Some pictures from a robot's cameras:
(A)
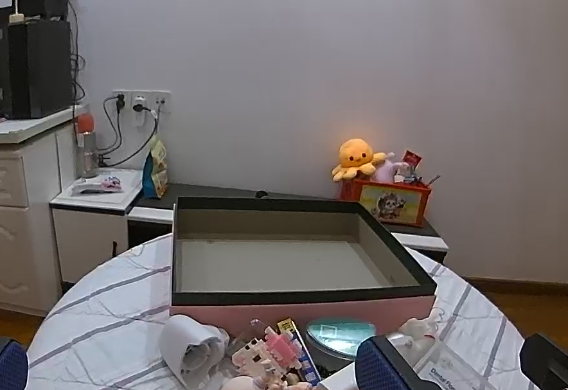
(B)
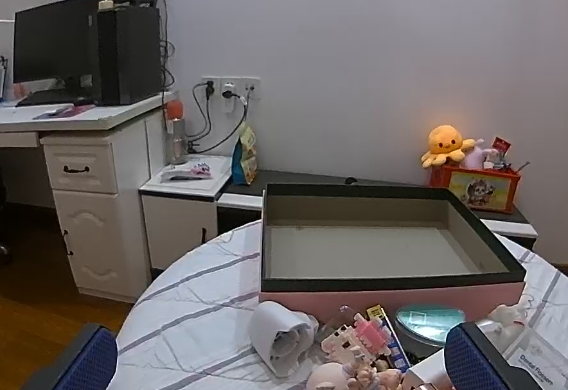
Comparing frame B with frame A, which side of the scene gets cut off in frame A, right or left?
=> Left.
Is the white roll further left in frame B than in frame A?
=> No.
